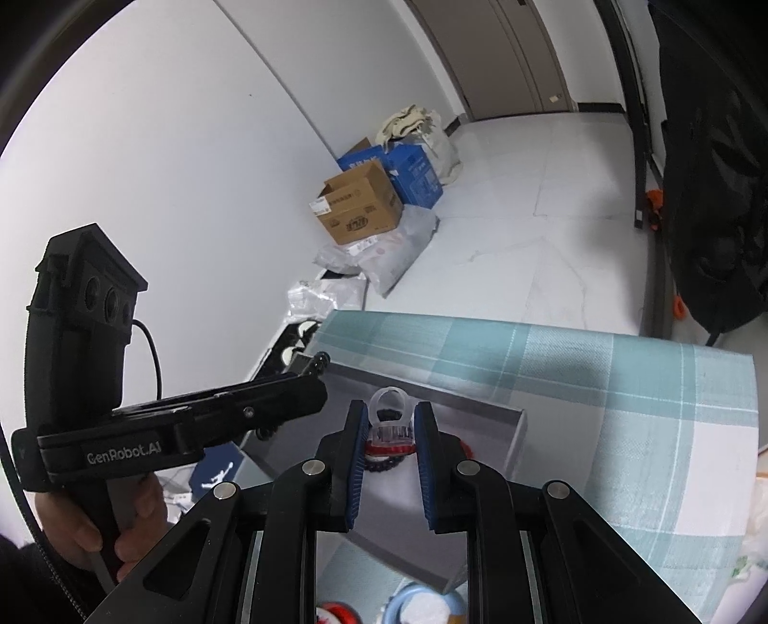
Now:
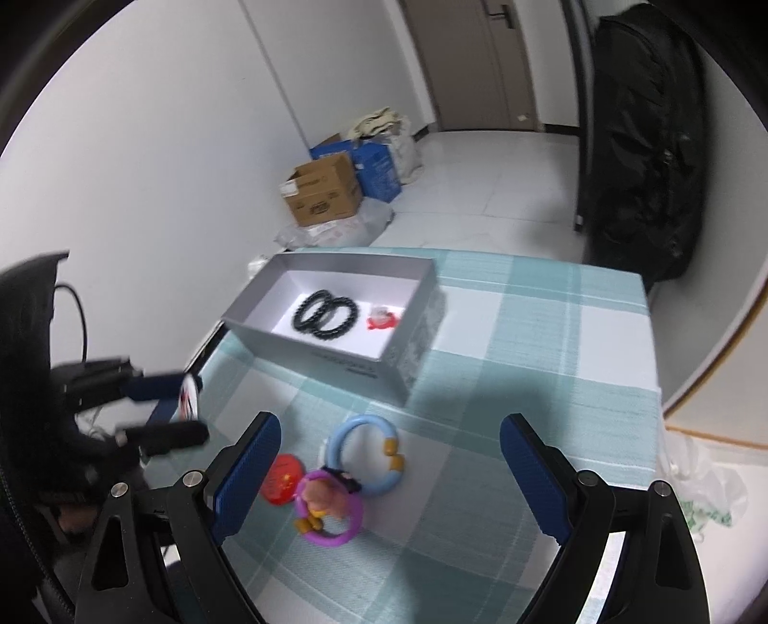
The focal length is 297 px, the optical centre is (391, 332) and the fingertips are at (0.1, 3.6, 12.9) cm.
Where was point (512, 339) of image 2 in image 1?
[616, 485]
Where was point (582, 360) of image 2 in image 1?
[683, 506]
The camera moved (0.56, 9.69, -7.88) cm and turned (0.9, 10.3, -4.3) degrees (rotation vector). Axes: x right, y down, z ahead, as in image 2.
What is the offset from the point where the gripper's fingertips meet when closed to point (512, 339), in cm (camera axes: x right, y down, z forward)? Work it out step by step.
In image 1: (616, 485)
Lens distortion: too large to triangulate
Depth by eye ≈ 22.0 cm
Right of the camera ≈ 9.5 cm
Down from the camera ≈ 0.5 cm
Offset = (right, down, depth) - fingertips = (9.5, 0.5, 22.0) - (0.1, 3.6, 12.9) = (9.4, -3.1, 9.1) cm
Between the fingers? no
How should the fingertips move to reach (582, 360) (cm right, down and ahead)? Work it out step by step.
In image 1: (683, 506)
Lens distortion: too large to triangulate
Depth by eye ≈ 18.8 cm
Right of the camera ≈ 14.3 cm
Down from the camera ≈ 2.0 cm
Offset = (right, down, depth) - fingertips = (14.3, 2.0, 18.8) - (0.1, 3.6, 12.9) = (14.2, -1.6, 5.9) cm
Between the fingers? no
